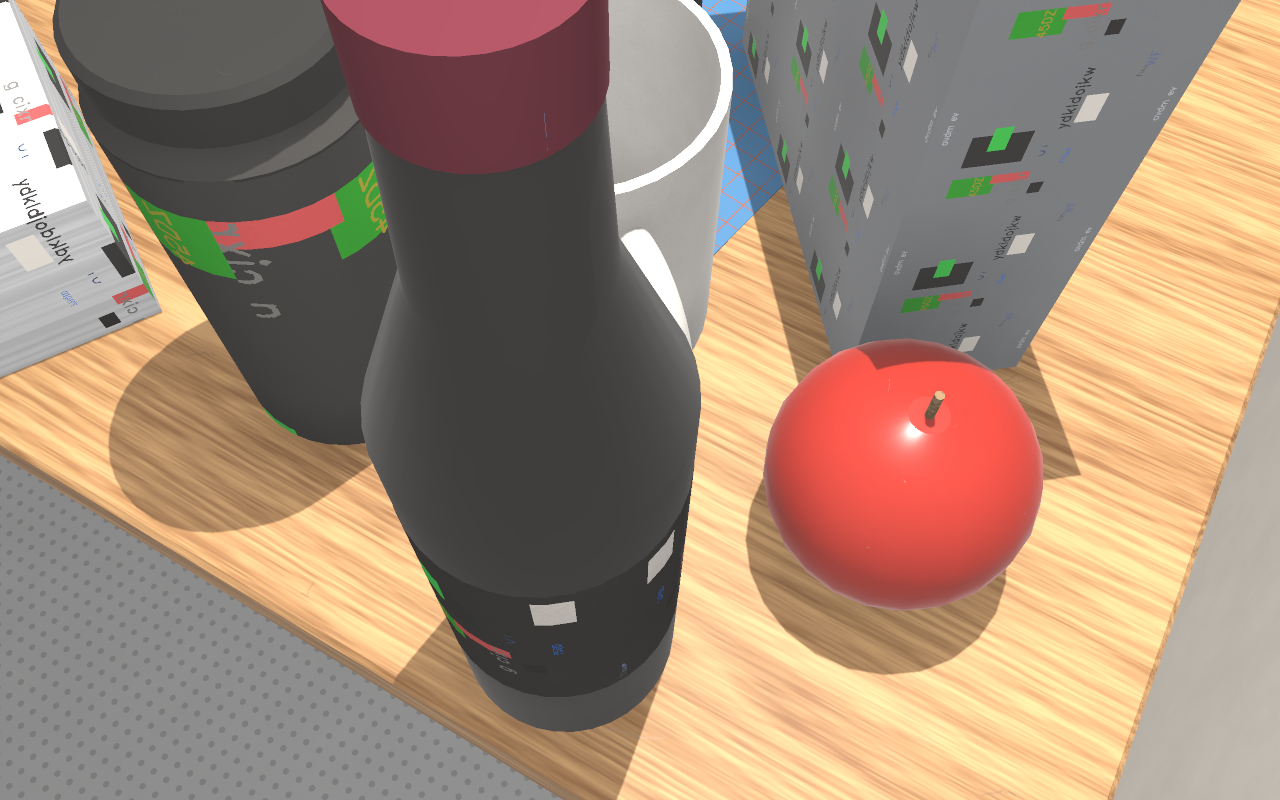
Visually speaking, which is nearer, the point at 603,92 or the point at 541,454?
the point at 603,92

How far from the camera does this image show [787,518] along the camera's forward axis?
28.7cm

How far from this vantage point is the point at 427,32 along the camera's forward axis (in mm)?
106

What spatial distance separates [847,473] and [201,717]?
850 mm

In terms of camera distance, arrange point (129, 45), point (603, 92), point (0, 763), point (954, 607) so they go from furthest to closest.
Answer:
point (0, 763)
point (954, 607)
point (129, 45)
point (603, 92)

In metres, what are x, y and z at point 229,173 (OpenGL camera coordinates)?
(-0.085, 0.047, -0.226)

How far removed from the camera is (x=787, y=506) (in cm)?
28.6

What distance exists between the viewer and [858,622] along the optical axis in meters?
0.315

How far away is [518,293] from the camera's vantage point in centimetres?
13.9

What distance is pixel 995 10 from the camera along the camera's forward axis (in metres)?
0.216

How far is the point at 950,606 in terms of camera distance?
1.043 feet

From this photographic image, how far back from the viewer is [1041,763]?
29.7 cm

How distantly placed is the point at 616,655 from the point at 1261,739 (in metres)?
0.569

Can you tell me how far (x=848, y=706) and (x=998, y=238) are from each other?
0.134 meters

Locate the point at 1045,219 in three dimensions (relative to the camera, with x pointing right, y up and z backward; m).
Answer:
(0.105, 0.047, -0.284)

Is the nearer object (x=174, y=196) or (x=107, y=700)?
(x=174, y=196)

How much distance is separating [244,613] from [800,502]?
0.841m

